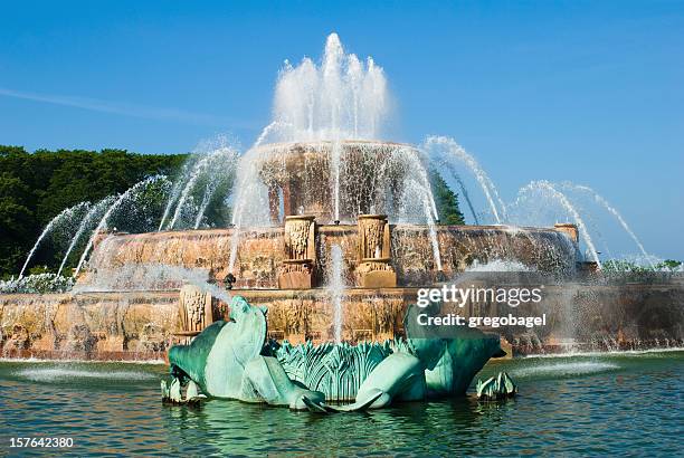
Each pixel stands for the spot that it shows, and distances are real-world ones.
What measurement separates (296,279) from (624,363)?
7.38 m

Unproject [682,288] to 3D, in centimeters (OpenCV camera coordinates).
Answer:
(782, 137, 2166)

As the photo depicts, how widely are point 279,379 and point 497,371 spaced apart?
226 inches

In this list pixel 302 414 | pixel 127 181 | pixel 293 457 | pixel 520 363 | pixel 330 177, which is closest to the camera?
pixel 293 457

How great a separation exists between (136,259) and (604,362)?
40.1ft

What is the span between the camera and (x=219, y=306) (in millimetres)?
17938

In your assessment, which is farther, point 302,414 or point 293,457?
point 302,414

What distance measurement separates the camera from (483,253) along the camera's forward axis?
74.7 ft

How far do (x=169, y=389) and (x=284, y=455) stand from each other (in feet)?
12.8

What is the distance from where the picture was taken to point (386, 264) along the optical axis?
20922 mm

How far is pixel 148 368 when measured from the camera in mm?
17672

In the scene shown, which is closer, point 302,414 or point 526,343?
point 302,414

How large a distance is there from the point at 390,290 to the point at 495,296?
2261mm

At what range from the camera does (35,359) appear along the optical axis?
20375 mm

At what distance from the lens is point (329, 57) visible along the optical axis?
105ft

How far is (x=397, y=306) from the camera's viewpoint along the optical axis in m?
18.0

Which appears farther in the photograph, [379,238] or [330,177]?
[330,177]

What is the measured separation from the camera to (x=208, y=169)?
44.6 meters

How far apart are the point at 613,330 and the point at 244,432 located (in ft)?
40.6

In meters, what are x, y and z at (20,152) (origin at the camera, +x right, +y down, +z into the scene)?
(-19.12, -4.56, 56.09)

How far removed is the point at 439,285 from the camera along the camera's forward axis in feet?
63.3

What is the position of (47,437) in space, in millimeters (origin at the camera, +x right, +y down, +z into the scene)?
(-3085, 2184, 9875)

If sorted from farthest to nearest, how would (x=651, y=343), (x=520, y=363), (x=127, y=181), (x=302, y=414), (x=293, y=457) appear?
(x=127, y=181), (x=651, y=343), (x=520, y=363), (x=302, y=414), (x=293, y=457)
